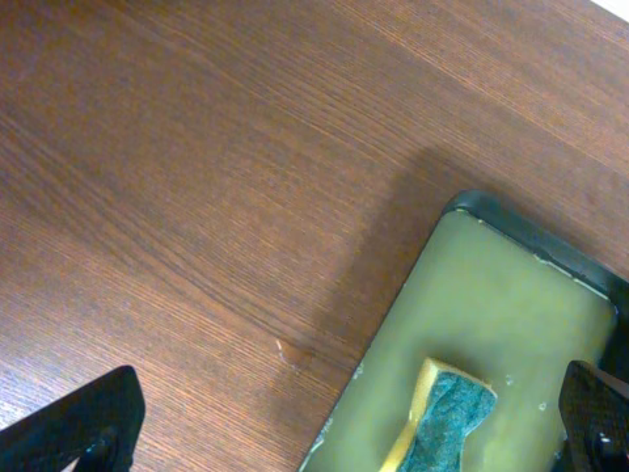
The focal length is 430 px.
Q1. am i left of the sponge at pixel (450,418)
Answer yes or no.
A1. Yes

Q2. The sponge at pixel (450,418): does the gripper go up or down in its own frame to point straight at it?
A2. Move down.

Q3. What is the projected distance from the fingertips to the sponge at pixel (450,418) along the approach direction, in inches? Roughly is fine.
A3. 6 inches or so.

